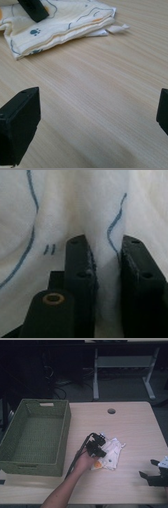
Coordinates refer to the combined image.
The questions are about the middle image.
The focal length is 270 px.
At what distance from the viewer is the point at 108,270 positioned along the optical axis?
87 millimetres

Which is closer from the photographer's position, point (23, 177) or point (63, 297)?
point (63, 297)

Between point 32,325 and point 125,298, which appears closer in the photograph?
point 32,325

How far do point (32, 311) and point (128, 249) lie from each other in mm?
38

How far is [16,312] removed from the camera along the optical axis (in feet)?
0.290

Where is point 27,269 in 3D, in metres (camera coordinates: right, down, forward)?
(-0.019, 0.005, 0.090)

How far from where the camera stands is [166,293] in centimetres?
7.3

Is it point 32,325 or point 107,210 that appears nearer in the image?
point 32,325

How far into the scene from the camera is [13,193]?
9.1cm

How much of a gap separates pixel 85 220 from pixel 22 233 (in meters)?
0.022

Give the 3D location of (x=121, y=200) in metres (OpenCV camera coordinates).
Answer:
(0.013, -0.019, 0.093)

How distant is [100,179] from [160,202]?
0.025 metres

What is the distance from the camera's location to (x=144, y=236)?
9.7 cm

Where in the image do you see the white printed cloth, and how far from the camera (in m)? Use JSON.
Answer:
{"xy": [89, 186], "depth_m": 0.091}

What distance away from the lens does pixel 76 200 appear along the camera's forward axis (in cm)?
9.4

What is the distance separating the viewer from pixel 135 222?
0.321 feet

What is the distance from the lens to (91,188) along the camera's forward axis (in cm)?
9.1

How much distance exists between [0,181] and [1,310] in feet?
0.146
